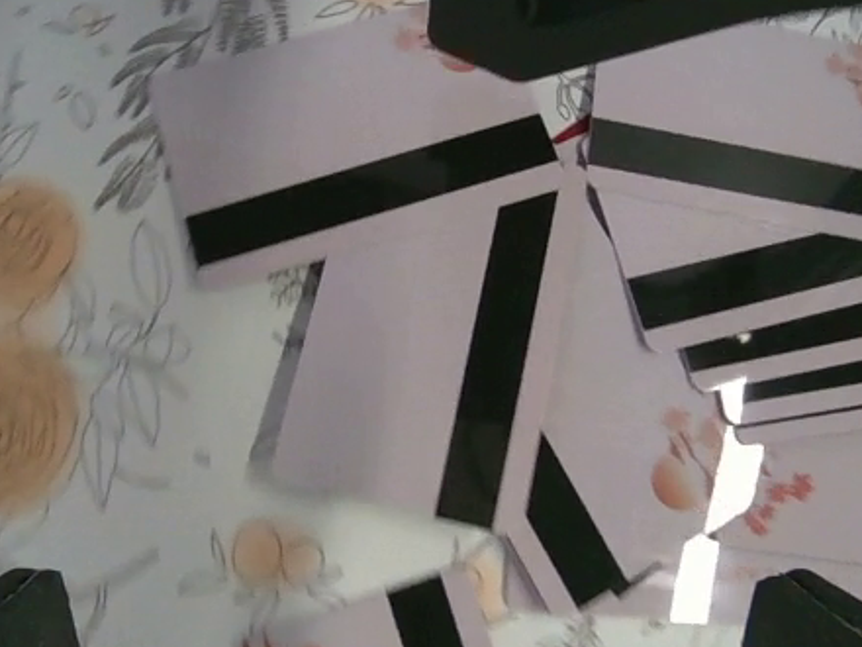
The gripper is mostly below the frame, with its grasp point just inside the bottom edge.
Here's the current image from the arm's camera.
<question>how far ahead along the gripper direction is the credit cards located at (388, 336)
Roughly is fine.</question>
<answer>approximately 10 cm</answer>
